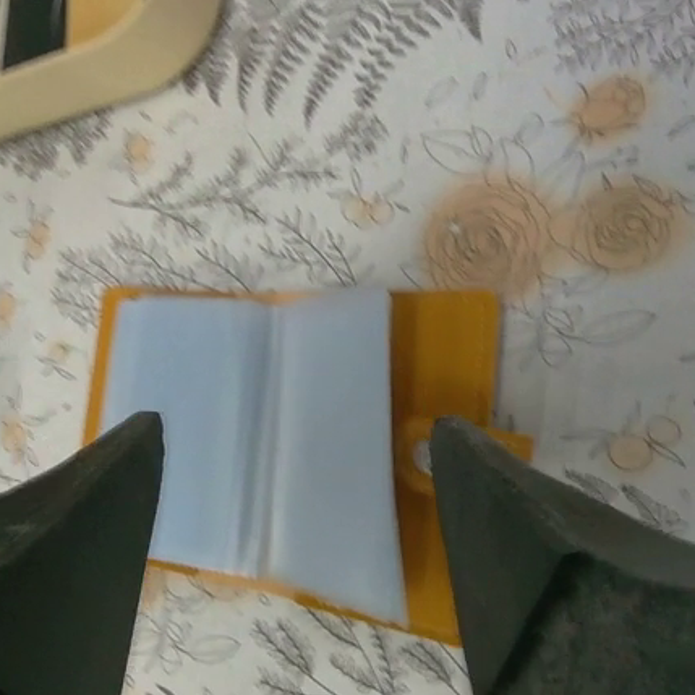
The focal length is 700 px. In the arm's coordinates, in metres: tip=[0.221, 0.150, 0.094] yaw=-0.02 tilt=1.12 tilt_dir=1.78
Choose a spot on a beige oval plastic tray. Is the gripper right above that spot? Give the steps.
Beige oval plastic tray: pixel (109, 70)
Spot straight below the gripper: (376, 442)
Gap right in the image ≈ -0.106 m
Gap up in the image ≈ 0.147 m
Image right, in the arm's axes = (cos(yaw), sin(yaw)) = (cos(-0.02), sin(-0.02)) = (1.000, -0.020)
Image up, in the arm's axes = (-sin(yaw), cos(yaw)) = (0.020, 1.000)
Move = gap right × image right + gap up × image up = -0.106 × (1.000, -0.020) + 0.147 × (0.020, 1.000) = (-0.103, 0.149) m
Target = tip + move = (0.221, 0.150) + (-0.103, 0.149) = (0.118, 0.299) m
Distance to move = √((-0.103)² + 0.149²) = 0.181 m
Lined up (within 0.02 m)? 0.181 ≥ 0.02, so no
